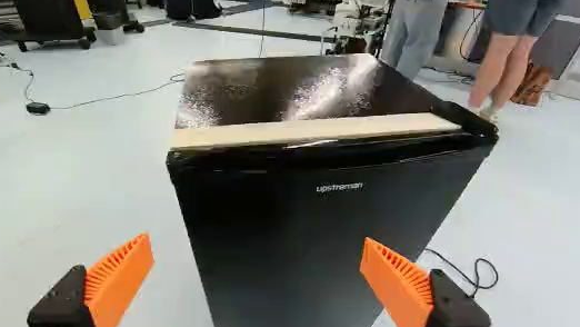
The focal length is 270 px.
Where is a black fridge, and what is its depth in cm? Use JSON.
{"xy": [301, 157], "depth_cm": 36.5}
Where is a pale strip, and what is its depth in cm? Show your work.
Position in the image: (295, 131)
Opposite edges: (172, 139), (451, 122)
Apparent size = √((451 - 172)² + (139 - 122)²) = 280 px
Real size ≈ 42.4 cm
Distance from the camera = focal length × real size / apparent size = 270 × 42.4 / 280 = 40.9 cm
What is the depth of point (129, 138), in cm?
189.5
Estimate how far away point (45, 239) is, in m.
1.225
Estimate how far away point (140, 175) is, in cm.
158.7
